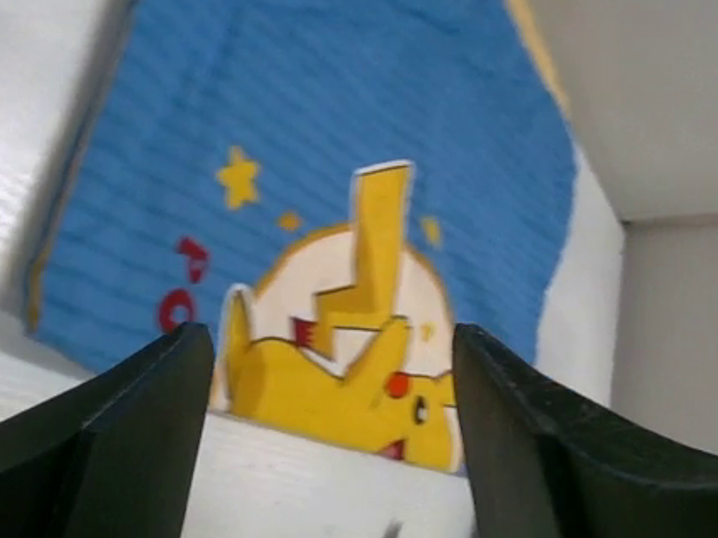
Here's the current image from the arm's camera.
Q: I need to know: is the mat at (332, 136) over 70 cm from the camera?
A: no
Q: Kindly provide the distance between the point at (192, 400) and the mat at (332, 136). Answer in cm. Roughly is fine. Leave out the unit.
A: 24
Q: How far is the point at (192, 400) from where the picture was taken in cm? Roughly is fine. Leave out the unit.
A: 13
Q: is the camera less than 40 cm away from the point at (7, 151)
A: yes
Q: What depth would a depth sensor at the camera report for the point at (381, 164) in cm? Roughly is fine. Leave out the unit.
A: 39
Q: Find the depth of the point at (11, 339). Answer in cm. Roughly is fine. Leave out the unit.
A: 21
Q: Could you estimate how far the point at (193, 258) is from the camera in cm? Roughly is fine. Leave out the unit.
A: 27
Q: Say the depth of the point at (547, 537). Answer in cm. Roughly is fine. Leave out the unit.
A: 8
